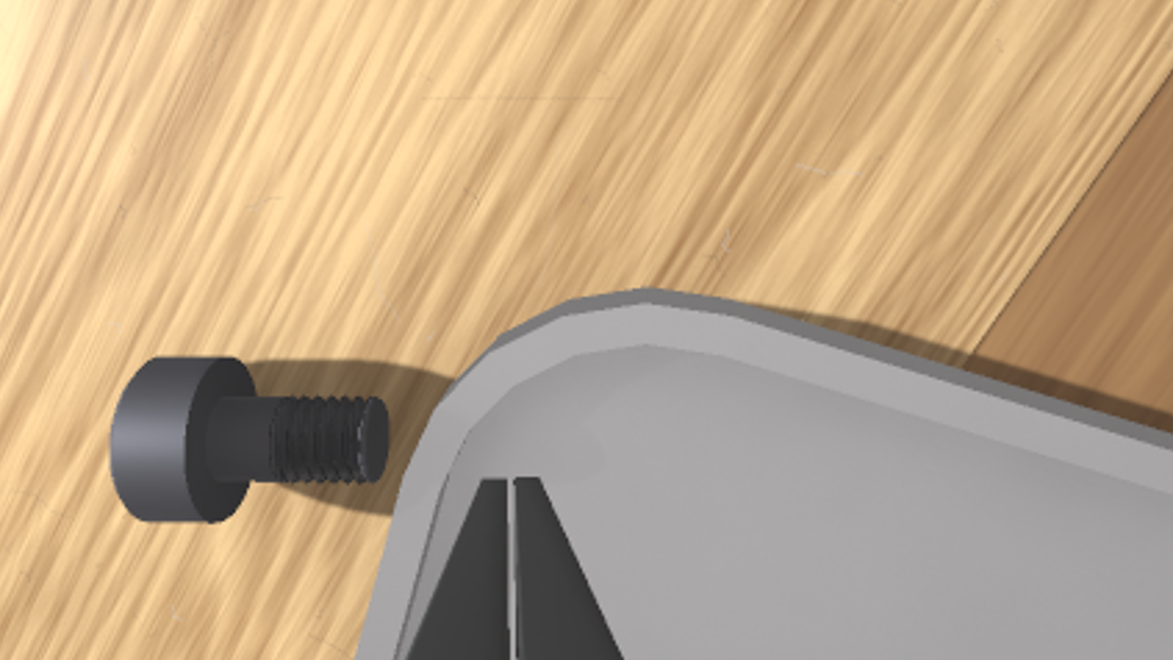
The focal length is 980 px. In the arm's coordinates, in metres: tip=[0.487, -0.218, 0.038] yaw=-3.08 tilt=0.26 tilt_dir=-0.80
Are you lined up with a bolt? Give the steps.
Bolt: pixel (231, 439)
Spot straight below the gripper: (590, 291)
Offset right in the picture ≈ -0.061 m
Offset up in the picture ≈ -0.022 m
Picture right, in the arm's axes = (cos(yaw), sin(yaw)) = (cos(-3.08), sin(-3.08)) = (-0.998, -0.062)
Picture up, in the arm's axes = (-sin(yaw), cos(yaw)) = (0.062, -0.998)
Move = offset right * picture right + offset up * picture up = -0.061 * (-0.998, -0.062) + (-0.022) * (0.062, -0.998) = (0.060, 0.026) m
New position = tip + move = (0.487, -0.218) + (0.060, 0.026) = (0.547, -0.192) m
Distance to move = sqrt(0.060^2 + 0.026^2) = 0.065 m
Lined up (within 0.02 m)? 0.065 >= 0.02, so no
